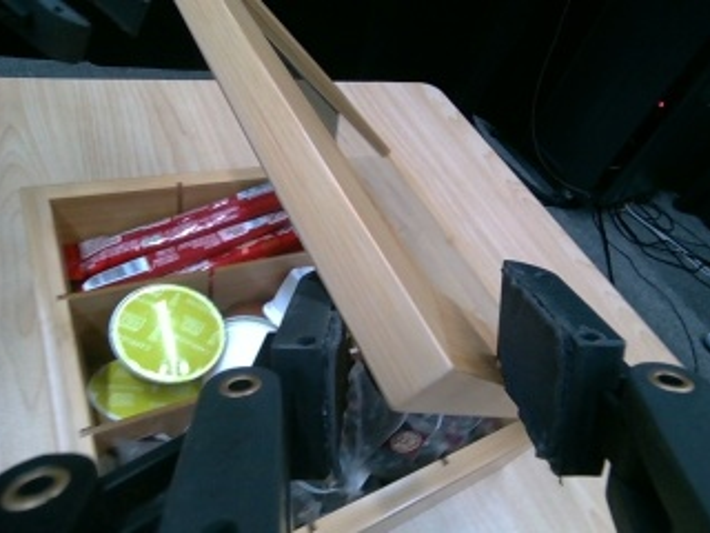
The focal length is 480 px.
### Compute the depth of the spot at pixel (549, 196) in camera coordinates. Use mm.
1696 millimeters

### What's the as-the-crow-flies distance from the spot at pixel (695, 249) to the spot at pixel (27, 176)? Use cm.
207.6 centimeters

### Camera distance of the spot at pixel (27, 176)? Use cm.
36.9 centimeters

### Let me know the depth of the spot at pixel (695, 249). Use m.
1.758 meters

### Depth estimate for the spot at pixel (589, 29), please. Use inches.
54.0 inches

